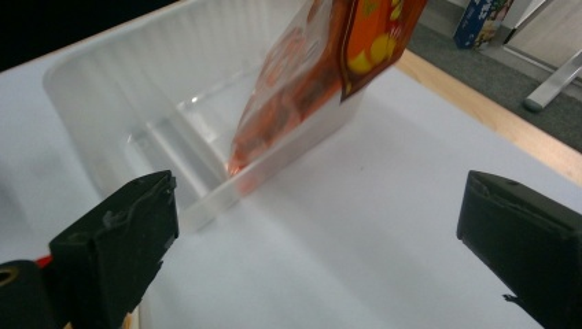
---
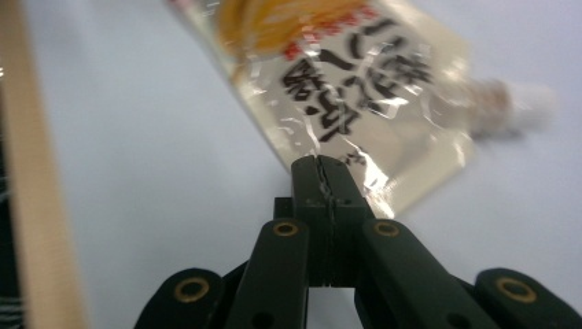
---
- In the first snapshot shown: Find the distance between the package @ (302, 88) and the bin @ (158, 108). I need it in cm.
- 17.6cm
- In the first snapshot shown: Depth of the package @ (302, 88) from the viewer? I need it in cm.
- 18.7cm
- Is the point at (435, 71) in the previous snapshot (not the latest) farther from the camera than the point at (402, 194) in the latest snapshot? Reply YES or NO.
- YES
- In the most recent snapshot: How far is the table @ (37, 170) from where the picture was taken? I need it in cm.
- 12.6cm
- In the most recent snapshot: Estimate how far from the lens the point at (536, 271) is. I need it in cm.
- 10.1cm
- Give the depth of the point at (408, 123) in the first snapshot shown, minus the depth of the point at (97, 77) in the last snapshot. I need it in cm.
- 15.7cm
